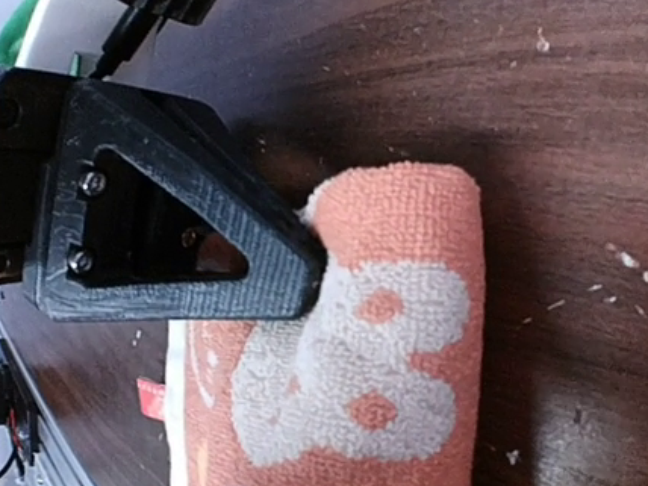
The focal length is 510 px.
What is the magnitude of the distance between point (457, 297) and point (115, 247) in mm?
91

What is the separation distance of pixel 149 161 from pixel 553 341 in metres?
0.099

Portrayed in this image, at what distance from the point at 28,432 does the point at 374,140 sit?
1.441ft

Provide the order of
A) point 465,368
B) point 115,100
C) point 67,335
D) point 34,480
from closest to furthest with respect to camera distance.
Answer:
point 465,368, point 115,100, point 67,335, point 34,480

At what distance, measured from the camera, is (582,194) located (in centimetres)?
9.7

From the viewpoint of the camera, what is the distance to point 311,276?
0.355 feet

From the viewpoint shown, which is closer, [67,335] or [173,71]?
[173,71]

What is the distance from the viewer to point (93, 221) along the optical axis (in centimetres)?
12.5

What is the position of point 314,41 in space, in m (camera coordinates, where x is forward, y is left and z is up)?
(0.161, 0.004, 0.066)

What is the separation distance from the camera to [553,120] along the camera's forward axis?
0.103 meters

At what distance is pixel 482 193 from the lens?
0.115 meters

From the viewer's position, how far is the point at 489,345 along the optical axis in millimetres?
110

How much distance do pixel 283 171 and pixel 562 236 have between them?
0.310ft

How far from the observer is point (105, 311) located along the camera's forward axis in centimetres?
12.4

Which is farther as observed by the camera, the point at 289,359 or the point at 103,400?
the point at 103,400

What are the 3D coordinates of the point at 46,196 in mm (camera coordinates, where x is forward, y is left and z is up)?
(125, 75, 14)

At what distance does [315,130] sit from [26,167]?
0.086m

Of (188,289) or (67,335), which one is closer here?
(188,289)

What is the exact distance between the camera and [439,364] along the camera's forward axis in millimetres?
94

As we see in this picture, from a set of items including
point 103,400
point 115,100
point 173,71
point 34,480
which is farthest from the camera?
point 34,480

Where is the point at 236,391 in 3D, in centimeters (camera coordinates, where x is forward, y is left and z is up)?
(11.8, 2.1, -3.5)

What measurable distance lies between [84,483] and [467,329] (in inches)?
13.07

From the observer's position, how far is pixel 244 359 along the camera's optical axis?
0.388ft
